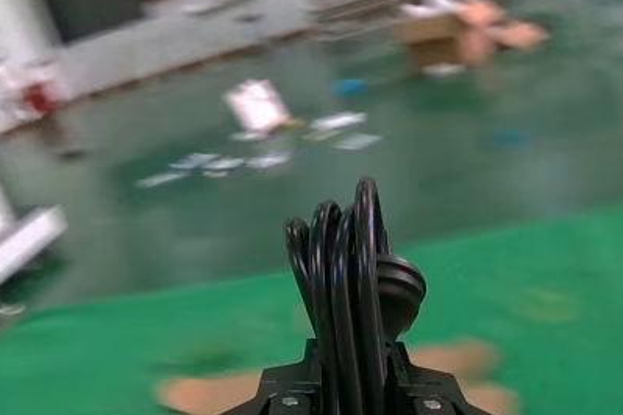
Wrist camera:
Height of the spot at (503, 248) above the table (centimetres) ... 0.0
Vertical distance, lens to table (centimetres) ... 35.1
